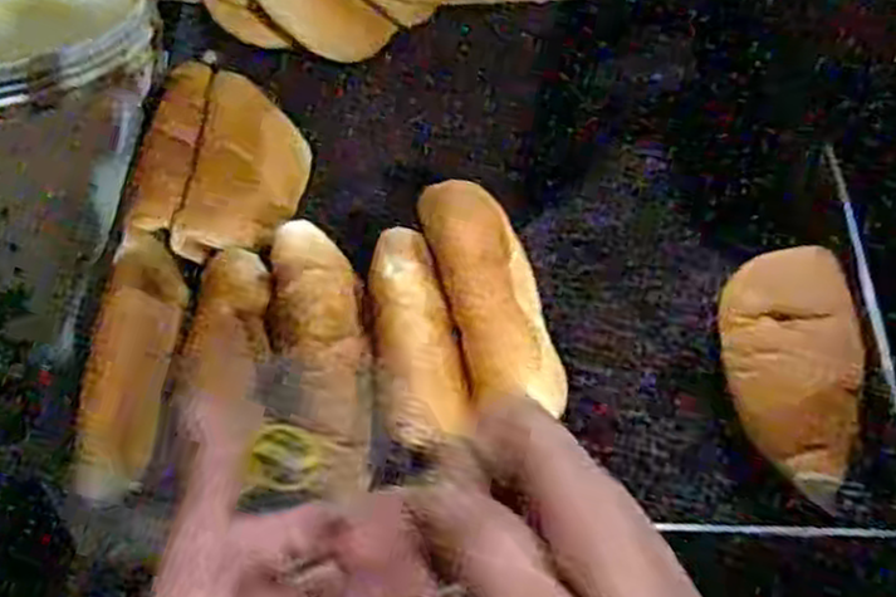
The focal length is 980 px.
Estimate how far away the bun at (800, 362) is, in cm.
55.6
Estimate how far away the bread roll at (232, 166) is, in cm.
63.1
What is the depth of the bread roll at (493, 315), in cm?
55.4
